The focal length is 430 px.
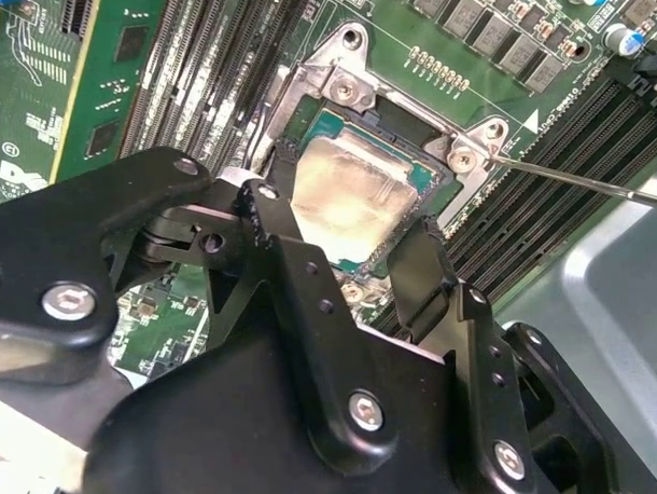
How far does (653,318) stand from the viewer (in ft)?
0.449

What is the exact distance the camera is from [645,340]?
0.136 m

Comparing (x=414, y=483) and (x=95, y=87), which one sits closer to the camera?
(x=414, y=483)

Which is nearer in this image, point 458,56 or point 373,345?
point 373,345

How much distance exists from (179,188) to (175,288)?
9.7 centimetres

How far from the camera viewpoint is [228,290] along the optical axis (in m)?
0.108

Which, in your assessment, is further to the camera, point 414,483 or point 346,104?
point 346,104

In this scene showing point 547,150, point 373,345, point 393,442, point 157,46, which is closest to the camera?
point 393,442

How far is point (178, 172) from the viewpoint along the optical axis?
10.0cm

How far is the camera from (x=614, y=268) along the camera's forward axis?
0.514 ft

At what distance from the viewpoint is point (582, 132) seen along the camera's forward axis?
140mm

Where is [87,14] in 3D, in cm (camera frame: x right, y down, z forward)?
(-6.3, -6.1, 11.1)

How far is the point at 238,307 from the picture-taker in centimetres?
9.7

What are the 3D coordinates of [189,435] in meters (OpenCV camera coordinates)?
(-0.018, 0.024, 0.055)

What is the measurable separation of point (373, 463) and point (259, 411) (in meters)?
0.018

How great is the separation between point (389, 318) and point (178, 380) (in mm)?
138

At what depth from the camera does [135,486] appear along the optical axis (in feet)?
0.159

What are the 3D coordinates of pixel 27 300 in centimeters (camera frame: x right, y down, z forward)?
(-4.0, 0.7, 5.6)

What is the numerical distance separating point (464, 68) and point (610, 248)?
9.2 centimetres

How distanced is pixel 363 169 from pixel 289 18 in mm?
50

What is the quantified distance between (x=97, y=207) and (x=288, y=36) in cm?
7.7

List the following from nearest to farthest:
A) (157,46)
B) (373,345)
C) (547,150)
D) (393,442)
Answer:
(393,442), (373,345), (157,46), (547,150)

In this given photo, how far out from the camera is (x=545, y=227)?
16.2 centimetres
